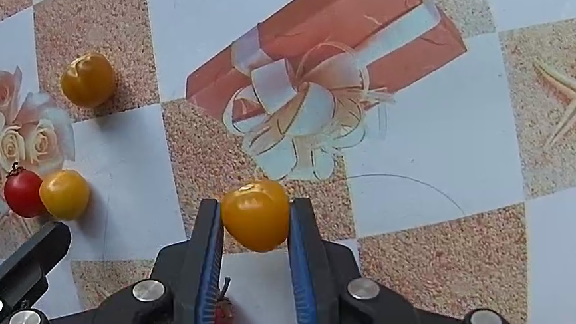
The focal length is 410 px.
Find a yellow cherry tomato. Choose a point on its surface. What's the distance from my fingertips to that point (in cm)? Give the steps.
Where the fingertips would meet: pixel (256, 222), depth ≈ 12.9 cm
Yellow cherry tomato: pixel (253, 209), depth ≈ 11.6 cm
Ahead = object depth − fingertip depth = 11.6 − 12.9 = -1.3 cm
Right of the fingertips ≈ -0.1 cm
Down from the fingertips ≈ -0.8 cm
Distance = √(ahead² + right² + down²) = √((-1.3)² + (-0.1)² + (-0.8)²) = 1.5 cm
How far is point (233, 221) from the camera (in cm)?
11.8
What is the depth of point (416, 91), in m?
0.138
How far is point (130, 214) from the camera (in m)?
0.166
